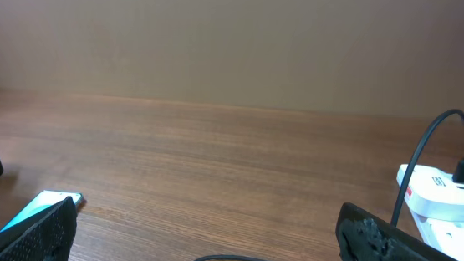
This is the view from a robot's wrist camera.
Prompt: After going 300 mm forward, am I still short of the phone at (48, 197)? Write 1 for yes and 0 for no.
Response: 0

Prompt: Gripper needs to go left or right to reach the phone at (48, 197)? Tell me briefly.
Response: From what I can see, left.

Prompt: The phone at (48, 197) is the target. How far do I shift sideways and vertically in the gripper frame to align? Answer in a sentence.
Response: Move the gripper 220 mm to the left and 185 mm down.

